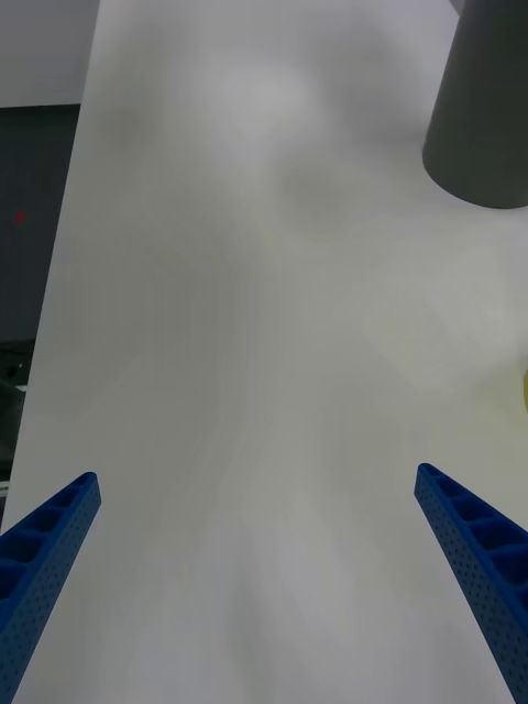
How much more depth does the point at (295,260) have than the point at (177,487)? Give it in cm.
12.0 cm

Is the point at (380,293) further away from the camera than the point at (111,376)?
yes

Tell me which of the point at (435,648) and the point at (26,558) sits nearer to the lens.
the point at (26,558)

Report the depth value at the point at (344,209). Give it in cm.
47.7 cm

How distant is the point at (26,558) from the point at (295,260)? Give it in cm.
36.8 cm

